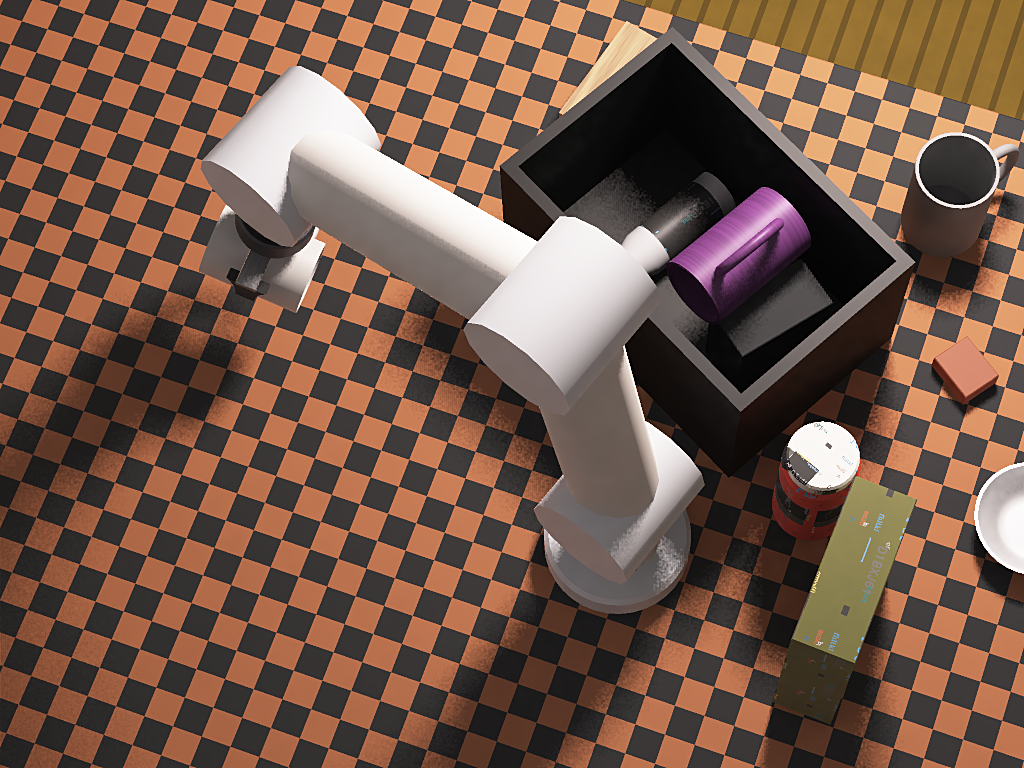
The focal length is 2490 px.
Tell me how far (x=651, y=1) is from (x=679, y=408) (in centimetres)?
130.9

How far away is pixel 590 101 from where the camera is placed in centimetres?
214.7

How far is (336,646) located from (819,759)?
42.4 centimetres

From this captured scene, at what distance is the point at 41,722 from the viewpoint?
2139 mm

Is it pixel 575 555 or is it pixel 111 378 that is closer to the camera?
pixel 575 555

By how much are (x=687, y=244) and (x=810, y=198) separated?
5.72 inches

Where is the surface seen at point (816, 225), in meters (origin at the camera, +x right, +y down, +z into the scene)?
(0.266, -0.138, 2.178)

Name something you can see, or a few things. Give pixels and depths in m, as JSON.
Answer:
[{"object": "bottle", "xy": [679, 223], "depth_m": 2.239}, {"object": "box", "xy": [843, 599], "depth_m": 1.947}]

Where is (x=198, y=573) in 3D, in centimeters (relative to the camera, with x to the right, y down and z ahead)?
(-27.4, 16.6, 218.3)

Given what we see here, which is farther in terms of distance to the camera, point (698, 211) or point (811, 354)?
point (698, 211)

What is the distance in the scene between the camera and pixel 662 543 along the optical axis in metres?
2.145

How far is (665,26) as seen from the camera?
7.752 ft

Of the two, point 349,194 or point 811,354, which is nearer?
point 349,194

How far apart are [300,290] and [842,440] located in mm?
476

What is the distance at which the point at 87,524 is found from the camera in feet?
7.222

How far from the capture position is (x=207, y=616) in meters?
2.169

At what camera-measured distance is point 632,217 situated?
2.290 m

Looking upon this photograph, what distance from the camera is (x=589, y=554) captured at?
2.047 metres
